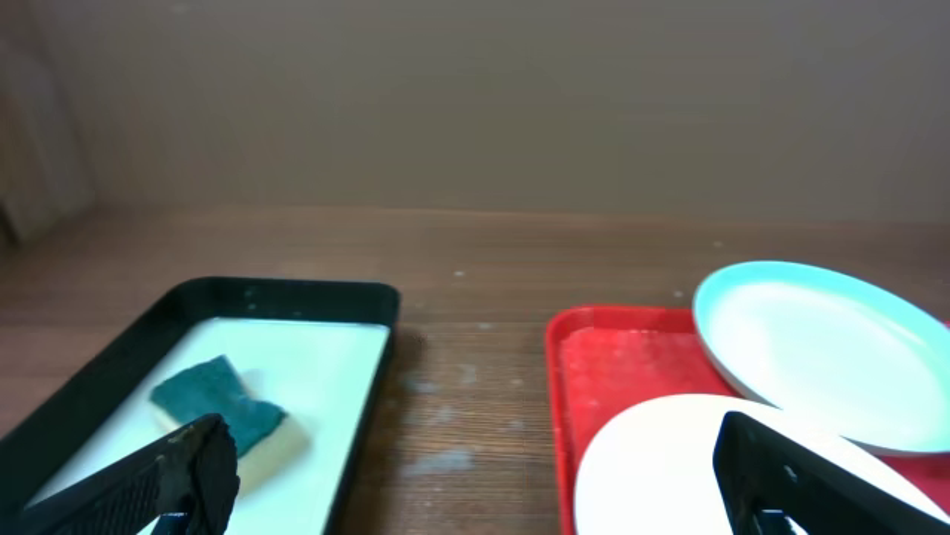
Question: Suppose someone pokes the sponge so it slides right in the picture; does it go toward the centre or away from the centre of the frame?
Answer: toward the centre

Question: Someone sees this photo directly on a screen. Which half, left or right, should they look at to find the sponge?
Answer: left

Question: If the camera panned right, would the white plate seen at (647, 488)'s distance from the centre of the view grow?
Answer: no

